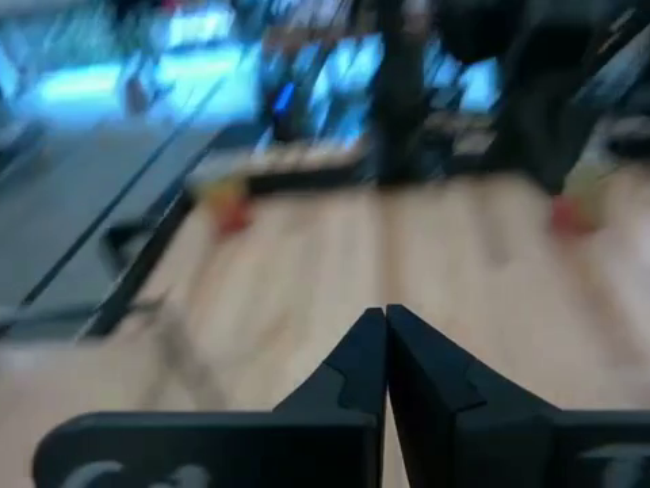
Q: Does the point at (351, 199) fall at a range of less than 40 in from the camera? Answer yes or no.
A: Yes
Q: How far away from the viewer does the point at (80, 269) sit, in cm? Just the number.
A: 218.0
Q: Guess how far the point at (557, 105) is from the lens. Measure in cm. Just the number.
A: 31.4
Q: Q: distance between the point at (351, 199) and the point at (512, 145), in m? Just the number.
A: 0.386
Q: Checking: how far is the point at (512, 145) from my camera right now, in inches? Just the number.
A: 13.1
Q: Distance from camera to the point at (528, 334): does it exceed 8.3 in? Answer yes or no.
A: Yes
